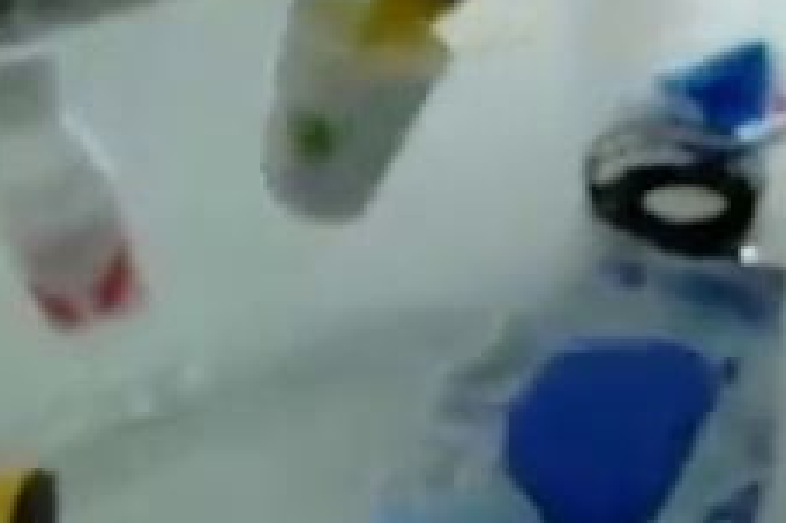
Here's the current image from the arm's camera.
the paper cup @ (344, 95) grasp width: 6 centimetres
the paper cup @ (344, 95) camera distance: 29 centimetres
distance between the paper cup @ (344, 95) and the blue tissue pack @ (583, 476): 17 centimetres
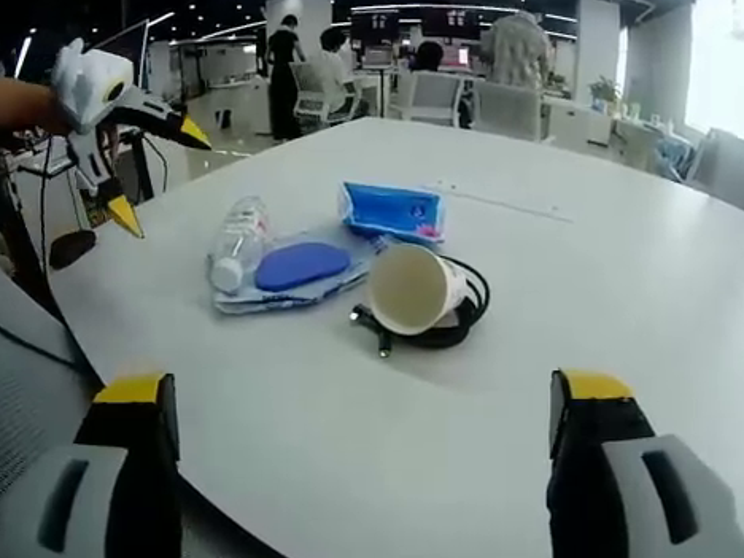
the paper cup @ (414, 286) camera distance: 26 centimetres
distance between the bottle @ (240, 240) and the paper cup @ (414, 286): 20 centimetres
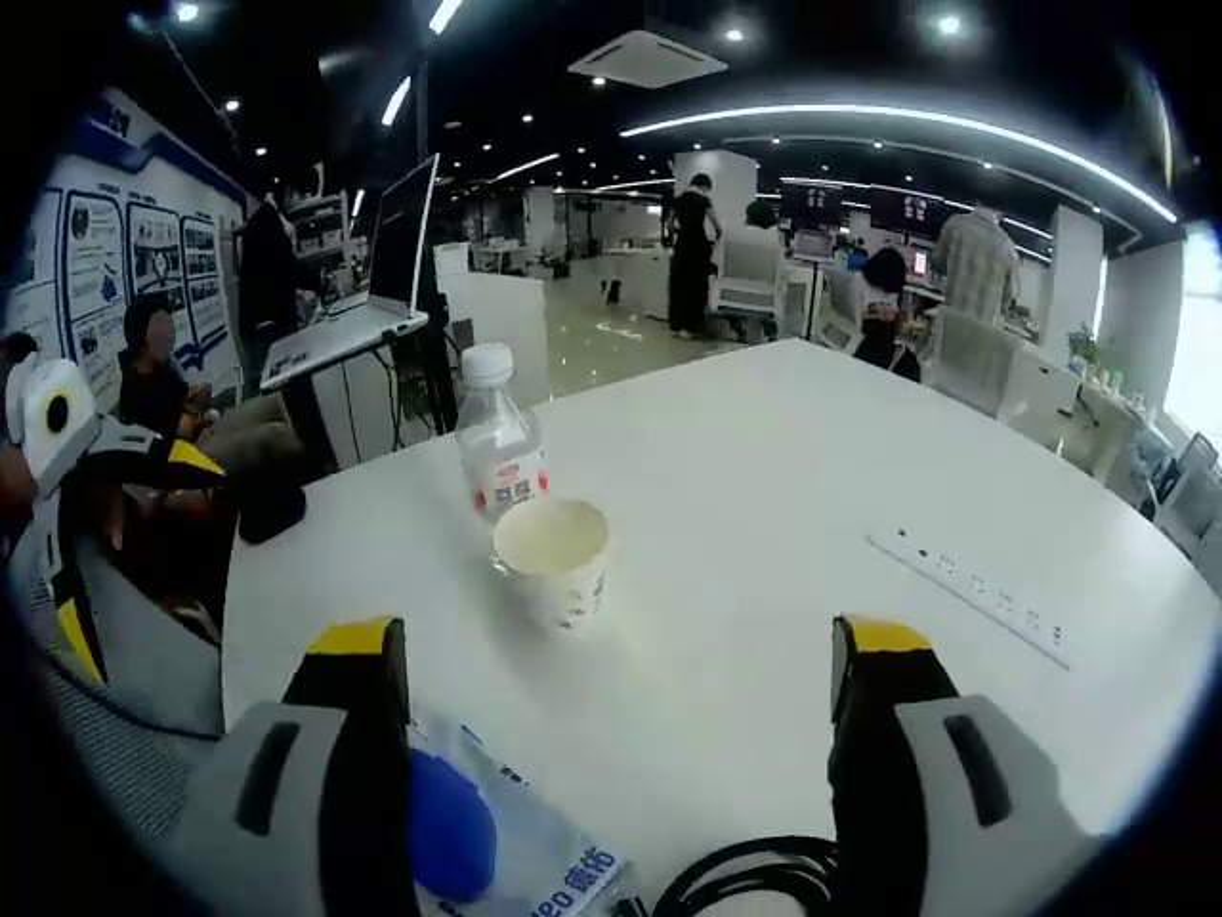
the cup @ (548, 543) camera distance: 23 centimetres
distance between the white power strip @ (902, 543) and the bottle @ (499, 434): 38 centimetres
